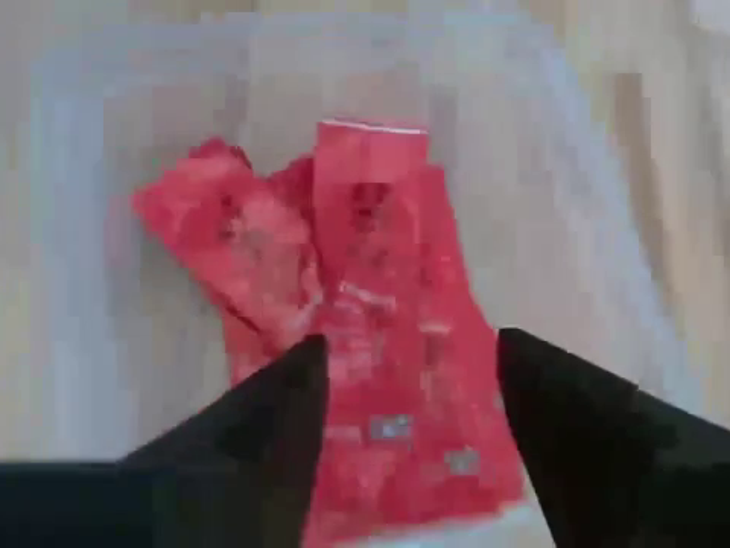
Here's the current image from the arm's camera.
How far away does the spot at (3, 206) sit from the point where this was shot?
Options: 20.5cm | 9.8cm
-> 20.5cm
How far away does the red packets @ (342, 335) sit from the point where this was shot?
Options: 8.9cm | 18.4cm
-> 18.4cm
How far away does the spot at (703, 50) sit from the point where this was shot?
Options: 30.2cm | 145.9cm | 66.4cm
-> 30.2cm
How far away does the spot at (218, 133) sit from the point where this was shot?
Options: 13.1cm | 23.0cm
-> 23.0cm
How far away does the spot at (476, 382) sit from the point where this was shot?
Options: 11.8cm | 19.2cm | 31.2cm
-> 19.2cm
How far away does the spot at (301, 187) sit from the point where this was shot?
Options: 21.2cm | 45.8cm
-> 21.2cm
